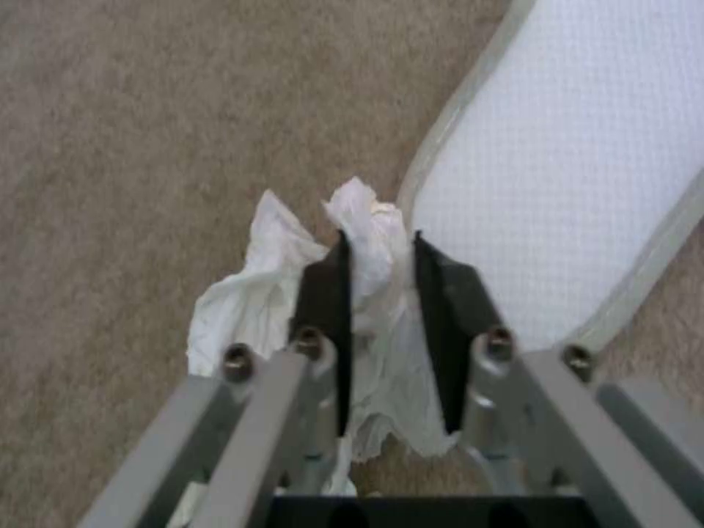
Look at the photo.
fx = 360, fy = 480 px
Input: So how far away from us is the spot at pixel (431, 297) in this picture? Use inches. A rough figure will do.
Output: Roughly 4 in.
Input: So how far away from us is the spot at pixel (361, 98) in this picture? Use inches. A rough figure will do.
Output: Roughly 7 in.
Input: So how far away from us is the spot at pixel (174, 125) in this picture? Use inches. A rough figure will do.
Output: Roughly 7 in.
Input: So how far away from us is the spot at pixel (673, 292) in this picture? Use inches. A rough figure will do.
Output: Roughly 5 in.
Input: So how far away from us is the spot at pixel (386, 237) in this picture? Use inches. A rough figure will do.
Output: Roughly 5 in.
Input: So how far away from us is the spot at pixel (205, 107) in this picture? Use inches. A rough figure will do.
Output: Roughly 7 in.
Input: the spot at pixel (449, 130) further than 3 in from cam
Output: Yep.
